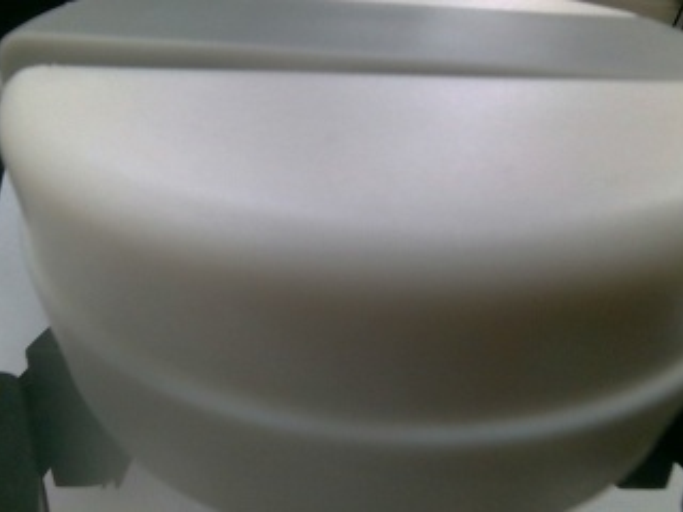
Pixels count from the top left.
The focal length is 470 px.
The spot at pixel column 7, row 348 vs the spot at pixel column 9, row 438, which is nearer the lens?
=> The spot at pixel column 9, row 438
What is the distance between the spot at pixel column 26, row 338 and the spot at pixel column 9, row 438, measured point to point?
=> 13.3 centimeters
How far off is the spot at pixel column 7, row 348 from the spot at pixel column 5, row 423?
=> 13.1 centimeters
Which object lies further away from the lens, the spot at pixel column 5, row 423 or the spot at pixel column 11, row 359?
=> The spot at pixel column 11, row 359
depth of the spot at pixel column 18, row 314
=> 17.0 centimeters
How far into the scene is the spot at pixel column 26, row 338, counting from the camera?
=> 16.2 centimeters
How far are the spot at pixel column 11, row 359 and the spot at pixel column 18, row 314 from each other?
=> 2.3 centimeters
